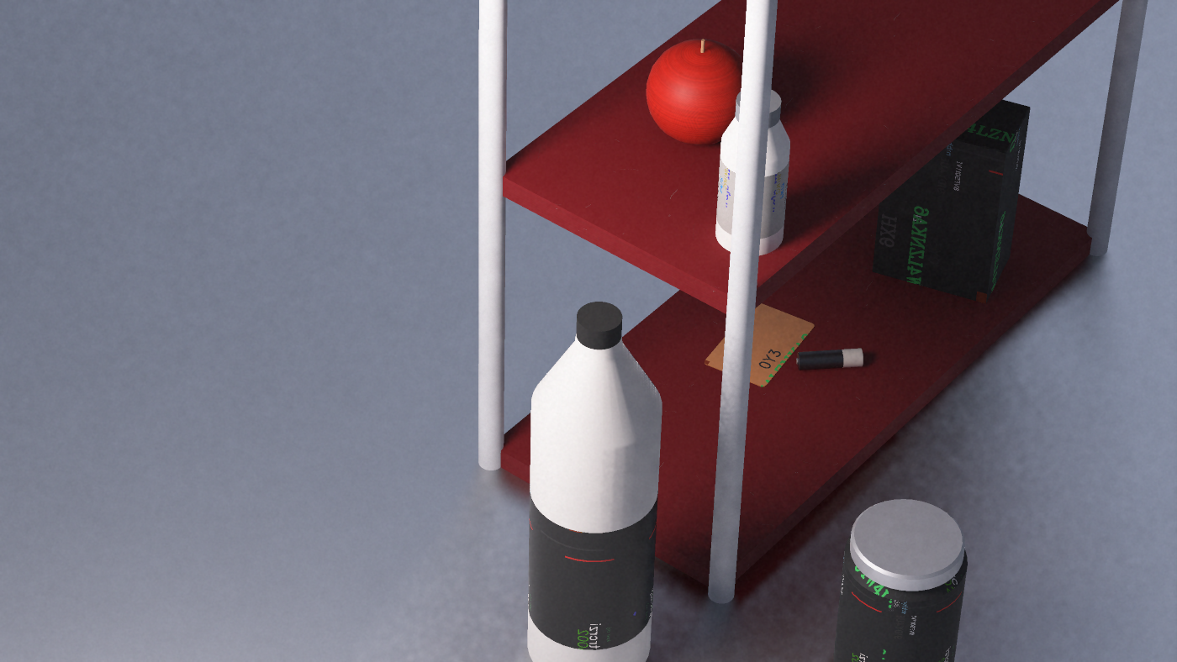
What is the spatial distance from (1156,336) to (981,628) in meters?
0.363

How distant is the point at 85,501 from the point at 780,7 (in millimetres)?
636

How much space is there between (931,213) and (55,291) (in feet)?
2.291

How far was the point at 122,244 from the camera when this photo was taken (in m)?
2.734

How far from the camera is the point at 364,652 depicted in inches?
94.58

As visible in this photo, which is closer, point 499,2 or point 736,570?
point 499,2

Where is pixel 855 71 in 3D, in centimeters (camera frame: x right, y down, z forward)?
(19.5, -18.9, 246.3)

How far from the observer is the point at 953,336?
264.6 cm

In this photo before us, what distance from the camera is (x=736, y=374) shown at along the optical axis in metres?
2.298

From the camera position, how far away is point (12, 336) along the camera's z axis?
2647 mm

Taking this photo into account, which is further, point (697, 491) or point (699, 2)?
point (699, 2)

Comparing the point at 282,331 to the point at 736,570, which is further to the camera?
the point at 282,331

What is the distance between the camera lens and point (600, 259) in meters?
2.734

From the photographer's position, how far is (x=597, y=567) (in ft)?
7.547

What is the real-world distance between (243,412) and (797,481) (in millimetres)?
429

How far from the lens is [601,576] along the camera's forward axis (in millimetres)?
2307

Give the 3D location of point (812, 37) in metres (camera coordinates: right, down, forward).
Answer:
(0.166, -0.217, 2.493)
